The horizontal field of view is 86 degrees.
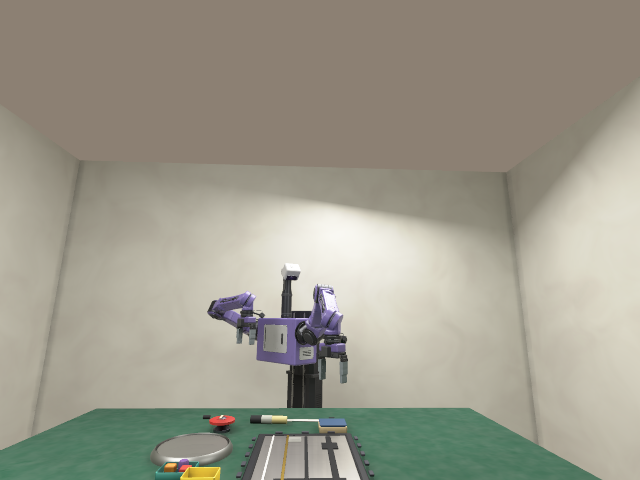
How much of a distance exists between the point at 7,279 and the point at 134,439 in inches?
68.62

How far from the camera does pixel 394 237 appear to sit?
9.216 ft

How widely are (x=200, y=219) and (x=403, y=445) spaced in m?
2.225

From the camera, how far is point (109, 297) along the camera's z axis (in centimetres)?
260.1

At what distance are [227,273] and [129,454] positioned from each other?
5.620 ft

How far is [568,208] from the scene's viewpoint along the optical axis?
89.33 inches

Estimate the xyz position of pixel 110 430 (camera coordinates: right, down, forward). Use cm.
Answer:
(-75.0, 68.2, 123.0)

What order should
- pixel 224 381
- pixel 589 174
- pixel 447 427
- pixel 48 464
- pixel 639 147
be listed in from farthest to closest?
pixel 224 381
pixel 589 174
pixel 639 147
pixel 447 427
pixel 48 464

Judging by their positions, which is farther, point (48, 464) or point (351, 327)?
point (351, 327)

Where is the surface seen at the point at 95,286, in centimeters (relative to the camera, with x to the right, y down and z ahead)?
(-170.8, 35.4, 261.4)

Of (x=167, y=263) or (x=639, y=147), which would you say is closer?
(x=639, y=147)

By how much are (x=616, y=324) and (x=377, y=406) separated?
1.560 metres

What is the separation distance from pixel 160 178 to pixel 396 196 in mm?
1962

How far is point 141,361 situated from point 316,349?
4.587 feet

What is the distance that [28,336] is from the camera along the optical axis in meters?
2.337

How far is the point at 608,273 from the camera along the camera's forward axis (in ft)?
6.434

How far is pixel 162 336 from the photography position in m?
2.557

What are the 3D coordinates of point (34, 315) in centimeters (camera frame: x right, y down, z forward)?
(-198.2, 52.4, 238.5)

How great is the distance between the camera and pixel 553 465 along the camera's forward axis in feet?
3.176

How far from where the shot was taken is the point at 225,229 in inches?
108.61

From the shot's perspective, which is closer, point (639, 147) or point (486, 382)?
point (639, 147)

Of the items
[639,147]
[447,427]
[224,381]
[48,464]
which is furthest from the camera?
[224,381]

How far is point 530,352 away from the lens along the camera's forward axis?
262.1 cm
